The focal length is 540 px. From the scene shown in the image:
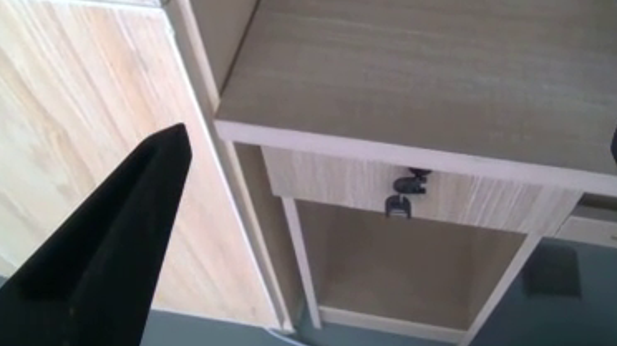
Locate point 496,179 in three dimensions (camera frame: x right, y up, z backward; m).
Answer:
(0.167, -0.006, -0.469)

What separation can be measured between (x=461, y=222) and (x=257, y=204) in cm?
23.4

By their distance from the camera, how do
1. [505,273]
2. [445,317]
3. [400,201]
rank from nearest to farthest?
1. [400,201]
2. [505,273]
3. [445,317]

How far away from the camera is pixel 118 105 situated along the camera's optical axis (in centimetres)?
47.7

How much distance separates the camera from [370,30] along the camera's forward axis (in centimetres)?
49.8

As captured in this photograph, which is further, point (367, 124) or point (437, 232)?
point (437, 232)

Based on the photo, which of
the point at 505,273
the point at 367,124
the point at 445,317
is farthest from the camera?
the point at 445,317

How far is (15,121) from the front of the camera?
542mm

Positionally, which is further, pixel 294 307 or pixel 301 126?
pixel 294 307

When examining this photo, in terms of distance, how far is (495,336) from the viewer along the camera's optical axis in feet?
3.396

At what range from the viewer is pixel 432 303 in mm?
962

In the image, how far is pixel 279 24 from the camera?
1.669ft

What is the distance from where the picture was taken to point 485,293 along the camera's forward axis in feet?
2.616

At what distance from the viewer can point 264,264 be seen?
771 mm

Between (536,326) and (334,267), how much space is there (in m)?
0.424

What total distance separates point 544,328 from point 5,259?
102.8 centimetres

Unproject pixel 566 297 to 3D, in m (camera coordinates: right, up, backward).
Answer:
(0.524, -0.253, -1.066)

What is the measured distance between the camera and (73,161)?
58.9cm

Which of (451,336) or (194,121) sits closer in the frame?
(194,121)

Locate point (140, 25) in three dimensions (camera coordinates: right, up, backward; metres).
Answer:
(-0.117, 0.103, -0.384)

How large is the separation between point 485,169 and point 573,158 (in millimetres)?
70

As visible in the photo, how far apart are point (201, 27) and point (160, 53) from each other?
3.6cm

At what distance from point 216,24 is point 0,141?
0.306m
